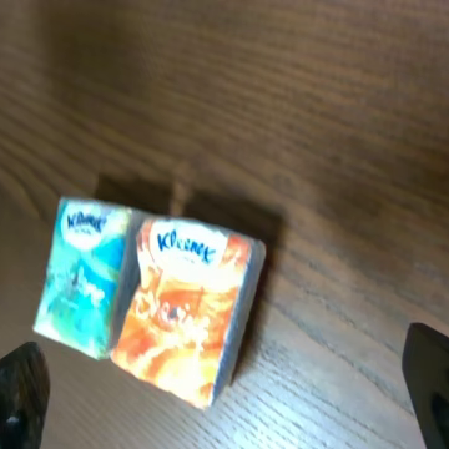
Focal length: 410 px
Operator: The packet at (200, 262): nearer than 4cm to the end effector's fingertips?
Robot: nope
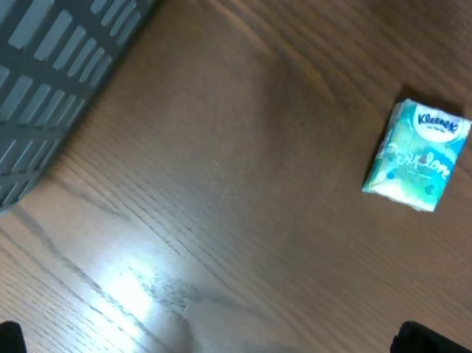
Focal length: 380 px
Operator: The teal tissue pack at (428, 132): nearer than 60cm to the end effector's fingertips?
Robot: yep
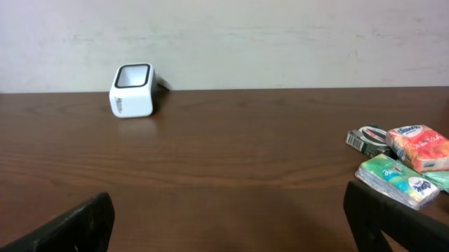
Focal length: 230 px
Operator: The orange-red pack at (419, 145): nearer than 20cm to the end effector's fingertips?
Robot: nope
